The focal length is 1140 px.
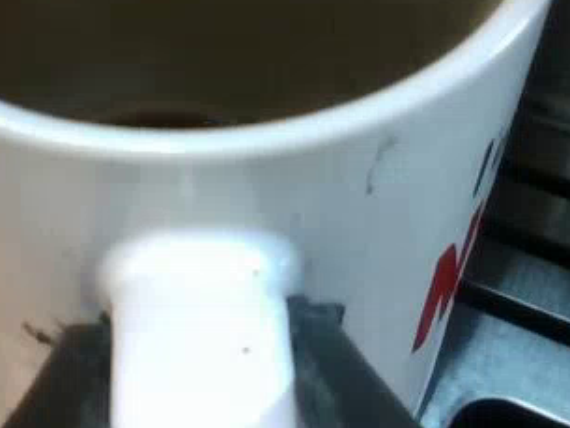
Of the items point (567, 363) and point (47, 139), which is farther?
point (567, 363)

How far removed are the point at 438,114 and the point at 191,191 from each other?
0.026 m

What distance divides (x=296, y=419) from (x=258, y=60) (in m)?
0.103

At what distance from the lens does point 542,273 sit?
0.212m

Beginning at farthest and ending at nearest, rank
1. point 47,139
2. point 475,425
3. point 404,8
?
point 475,425 > point 404,8 > point 47,139

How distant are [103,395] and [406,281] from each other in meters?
0.053

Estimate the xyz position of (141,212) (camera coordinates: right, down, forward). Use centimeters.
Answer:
(-1.3, 0.0, 10.6)

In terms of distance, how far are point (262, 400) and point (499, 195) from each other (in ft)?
0.446

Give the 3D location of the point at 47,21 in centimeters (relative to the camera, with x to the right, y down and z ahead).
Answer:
(-3.7, -3.0, 17.4)

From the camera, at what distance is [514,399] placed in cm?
19.4

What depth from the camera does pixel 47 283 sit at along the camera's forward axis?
0.117 metres

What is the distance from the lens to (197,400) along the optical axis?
0.314ft

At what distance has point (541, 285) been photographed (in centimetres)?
21.1

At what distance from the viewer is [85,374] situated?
95 millimetres

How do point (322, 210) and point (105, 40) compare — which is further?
point (105, 40)

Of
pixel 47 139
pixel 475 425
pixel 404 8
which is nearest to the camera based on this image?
pixel 47 139

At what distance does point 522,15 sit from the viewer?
11.7 cm

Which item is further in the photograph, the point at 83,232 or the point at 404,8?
the point at 404,8

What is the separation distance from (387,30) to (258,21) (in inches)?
1.01

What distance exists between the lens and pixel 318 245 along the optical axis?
0.118 meters

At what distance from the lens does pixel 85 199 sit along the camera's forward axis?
4.13 inches

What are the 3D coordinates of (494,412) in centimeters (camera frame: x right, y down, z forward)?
(3.4, 3.3, 19.6)
